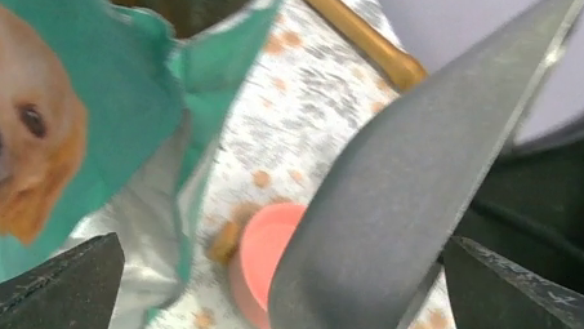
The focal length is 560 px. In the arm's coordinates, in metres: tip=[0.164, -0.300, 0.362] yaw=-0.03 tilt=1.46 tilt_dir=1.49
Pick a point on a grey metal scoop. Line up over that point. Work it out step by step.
Grey metal scoop: pixel (356, 274)
Going straight down, the gripper lands at: (280, 249)
Error right in the image: about 0.012 m
Error up in the image: about -0.011 m
Image right, in the arm's axes = (cos(yaw), sin(yaw)) = (cos(-0.03), sin(-0.03)) = (1.000, -0.030)
Image up, in the arm's axes = (-sin(yaw), cos(yaw)) = (0.030, 1.000)
Move = error right * image right + error up * image up = 0.012 * (1.000, -0.030) + (-0.011) * (0.030, 1.000) = (0.012, -0.011) m
Goal = tip + move = (0.164, -0.300) + (0.012, -0.011) = (0.176, -0.311) m
Length of the move = sqrt(0.012^2 + (-0.011)^2) = 0.016 m
Already lined up (within 0.02 m)? 0.016 < 0.02, so yes
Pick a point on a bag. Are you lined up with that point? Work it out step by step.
Bag: pixel (79, 58)
Going straight down, the gripper lands at: (280, 249)
Error right in the image: about -0.062 m
Error up in the image: about 0.069 m
Image right, in the arm's axes = (cos(yaw), sin(yaw)) = (cos(-0.03), sin(-0.03)) = (1.000, -0.030)
Image up, in the arm's axes = (-sin(yaw), cos(yaw)) = (0.030, 1.000)
Move = error right * image right + error up * image up = -0.062 * (1.000, -0.030) + 0.069 * (0.030, 1.000) = (-0.060, 0.071) m
Goal = tip + move = (0.164, -0.300) + (-0.060, 0.071) = (0.104, -0.229) m
Length of the move = sqrt((-0.060)^2 + 0.071^2) = 0.093 m
Lined up (within 0.02 m)? 0.093 >= 0.02, so no
